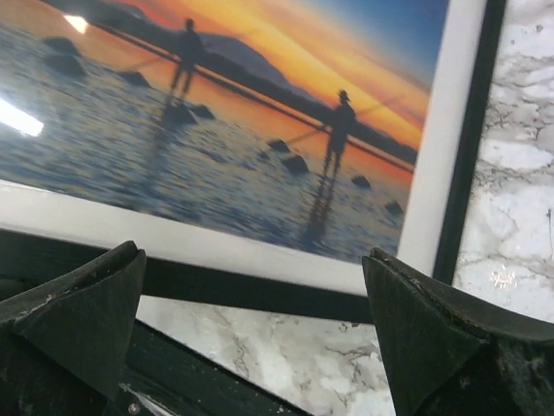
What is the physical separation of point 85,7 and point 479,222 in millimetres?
341

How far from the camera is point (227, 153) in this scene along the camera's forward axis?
0.230 meters

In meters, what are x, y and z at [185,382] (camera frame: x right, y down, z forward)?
(-0.093, 0.177, 0.381)

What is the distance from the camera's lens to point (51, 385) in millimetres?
92

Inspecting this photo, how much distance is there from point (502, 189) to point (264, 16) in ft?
0.848

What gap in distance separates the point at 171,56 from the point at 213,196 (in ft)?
0.270

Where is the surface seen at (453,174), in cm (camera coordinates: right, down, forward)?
(16.1, -3.1, 35.0)

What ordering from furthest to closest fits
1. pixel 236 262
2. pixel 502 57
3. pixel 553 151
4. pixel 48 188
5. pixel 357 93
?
1. pixel 502 57
2. pixel 553 151
3. pixel 357 93
4. pixel 236 262
5. pixel 48 188

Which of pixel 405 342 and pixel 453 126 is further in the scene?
pixel 453 126

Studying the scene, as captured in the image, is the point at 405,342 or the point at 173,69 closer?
the point at 405,342

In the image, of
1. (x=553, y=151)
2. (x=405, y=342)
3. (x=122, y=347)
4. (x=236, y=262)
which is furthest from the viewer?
(x=553, y=151)

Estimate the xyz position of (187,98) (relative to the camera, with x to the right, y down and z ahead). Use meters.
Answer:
(-0.051, -0.063, 0.216)

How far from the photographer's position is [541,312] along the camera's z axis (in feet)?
1.059

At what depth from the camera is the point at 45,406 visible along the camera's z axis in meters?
0.089

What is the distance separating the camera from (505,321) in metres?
0.081

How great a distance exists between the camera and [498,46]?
1.202 feet

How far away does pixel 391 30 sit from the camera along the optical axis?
30.3 cm

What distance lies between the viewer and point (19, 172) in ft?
0.563

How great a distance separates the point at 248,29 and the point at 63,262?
17.2 centimetres

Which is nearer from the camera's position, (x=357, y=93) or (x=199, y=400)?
(x=357, y=93)

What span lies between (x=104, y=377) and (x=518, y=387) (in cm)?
11.8

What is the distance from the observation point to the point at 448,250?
1.119 feet

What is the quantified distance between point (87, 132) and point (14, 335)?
13.4cm
